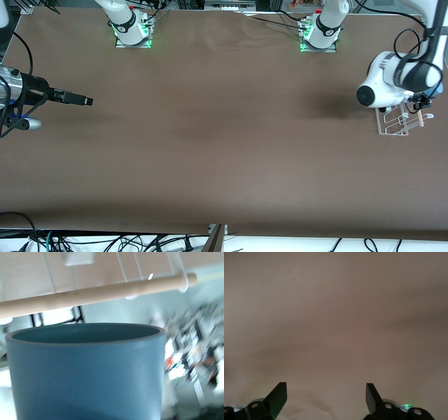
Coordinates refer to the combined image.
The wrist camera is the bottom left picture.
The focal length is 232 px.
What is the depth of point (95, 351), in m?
0.080
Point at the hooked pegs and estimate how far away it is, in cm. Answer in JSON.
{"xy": [80, 253], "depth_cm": 22.8}
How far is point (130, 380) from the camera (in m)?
0.088
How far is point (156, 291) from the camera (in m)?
0.221
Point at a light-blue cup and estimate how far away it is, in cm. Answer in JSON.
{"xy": [87, 399], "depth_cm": 8.4}
